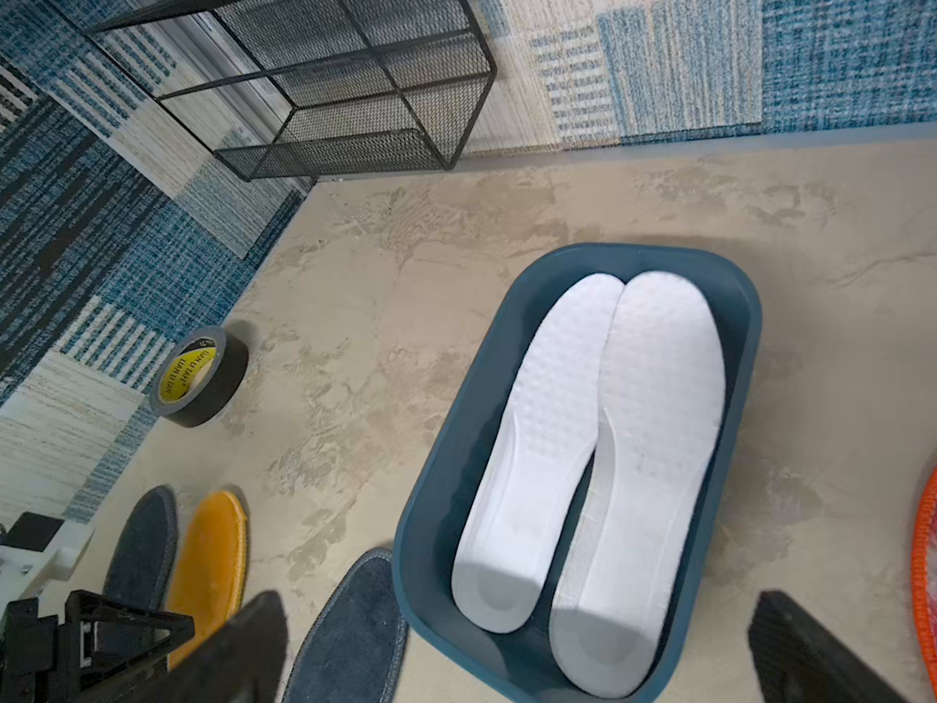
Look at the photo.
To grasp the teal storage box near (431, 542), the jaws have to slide left.
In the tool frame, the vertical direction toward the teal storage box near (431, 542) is down.
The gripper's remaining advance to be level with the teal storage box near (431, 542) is 15.4 cm.
